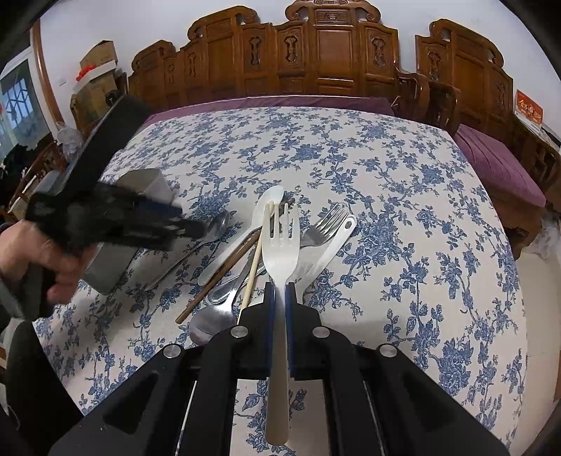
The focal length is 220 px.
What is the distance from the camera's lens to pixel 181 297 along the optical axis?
0.213 m

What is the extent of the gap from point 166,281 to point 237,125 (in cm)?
43.0

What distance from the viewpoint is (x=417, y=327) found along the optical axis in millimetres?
162

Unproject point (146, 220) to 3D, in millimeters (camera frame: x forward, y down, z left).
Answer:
(131, -11, 93)

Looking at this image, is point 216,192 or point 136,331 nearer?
point 136,331

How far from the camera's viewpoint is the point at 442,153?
0.345 metres

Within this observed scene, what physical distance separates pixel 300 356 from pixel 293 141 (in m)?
0.404

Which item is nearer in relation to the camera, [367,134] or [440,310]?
[440,310]

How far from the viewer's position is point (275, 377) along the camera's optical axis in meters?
0.080

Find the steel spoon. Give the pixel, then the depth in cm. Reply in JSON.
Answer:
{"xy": [214, 228], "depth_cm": 26.6}

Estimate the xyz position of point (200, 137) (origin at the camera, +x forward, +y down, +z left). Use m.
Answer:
(0.487, -0.255, 0.203)

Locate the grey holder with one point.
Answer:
(147, 185)

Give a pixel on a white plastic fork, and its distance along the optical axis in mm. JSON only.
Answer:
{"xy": [280, 245], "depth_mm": 152}

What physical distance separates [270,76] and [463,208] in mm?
1216

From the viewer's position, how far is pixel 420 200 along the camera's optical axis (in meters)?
0.263

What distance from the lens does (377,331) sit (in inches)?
6.64

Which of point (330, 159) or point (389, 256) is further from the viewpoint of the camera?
point (330, 159)

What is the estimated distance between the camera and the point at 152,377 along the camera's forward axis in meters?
0.049

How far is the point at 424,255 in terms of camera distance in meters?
0.209

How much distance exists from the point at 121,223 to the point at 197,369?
107mm
